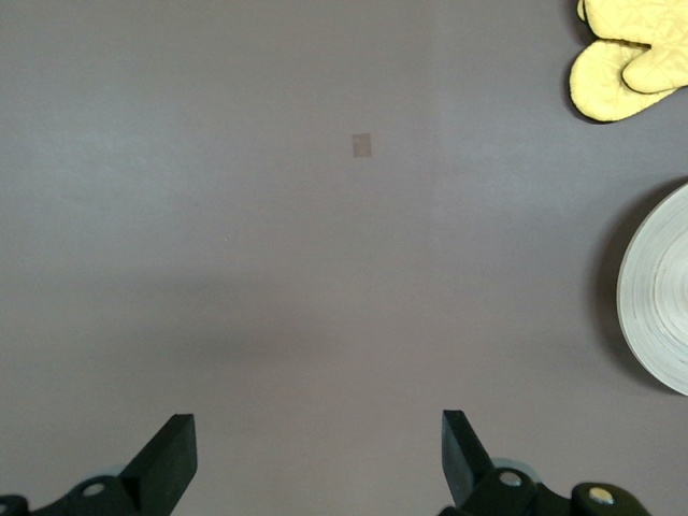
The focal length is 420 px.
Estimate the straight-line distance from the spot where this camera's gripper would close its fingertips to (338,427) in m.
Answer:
0.457

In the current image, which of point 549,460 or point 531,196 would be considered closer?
point 531,196

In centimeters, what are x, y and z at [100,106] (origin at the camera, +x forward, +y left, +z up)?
(55.2, 33.0, 20.8)

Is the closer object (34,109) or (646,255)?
(646,255)

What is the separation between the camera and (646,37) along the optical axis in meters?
0.489

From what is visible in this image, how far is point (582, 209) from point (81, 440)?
77.6 cm

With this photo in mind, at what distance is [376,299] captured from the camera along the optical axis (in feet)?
1.851

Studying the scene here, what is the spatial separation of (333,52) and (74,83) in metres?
0.347

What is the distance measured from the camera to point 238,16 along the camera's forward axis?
1.742ft

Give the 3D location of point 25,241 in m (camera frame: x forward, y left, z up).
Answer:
(0.577, 0.450, 0.030)

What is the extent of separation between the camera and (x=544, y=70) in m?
0.522

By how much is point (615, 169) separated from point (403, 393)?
40.6cm

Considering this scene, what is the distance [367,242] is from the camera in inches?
21.88

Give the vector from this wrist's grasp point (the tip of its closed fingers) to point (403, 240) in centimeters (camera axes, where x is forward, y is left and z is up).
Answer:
(38.9, -8.5, 9.2)

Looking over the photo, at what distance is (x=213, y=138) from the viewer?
1.803 feet

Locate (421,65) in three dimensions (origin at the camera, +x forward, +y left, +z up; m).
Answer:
(0.528, -0.095, 0.252)

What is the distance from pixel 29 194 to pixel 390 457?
62.3 cm

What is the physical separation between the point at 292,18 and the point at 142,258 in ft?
1.233

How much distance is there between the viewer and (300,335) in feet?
1.885

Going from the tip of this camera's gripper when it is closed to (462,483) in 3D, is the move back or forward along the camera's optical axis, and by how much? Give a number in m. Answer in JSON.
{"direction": "back", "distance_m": 0.043}

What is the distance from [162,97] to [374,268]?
36.0 centimetres

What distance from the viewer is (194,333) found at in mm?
582

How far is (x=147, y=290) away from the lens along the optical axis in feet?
1.895

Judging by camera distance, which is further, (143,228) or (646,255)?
(143,228)

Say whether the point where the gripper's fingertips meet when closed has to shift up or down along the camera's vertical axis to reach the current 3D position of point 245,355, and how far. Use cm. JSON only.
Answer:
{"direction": "down", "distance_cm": 6.7}
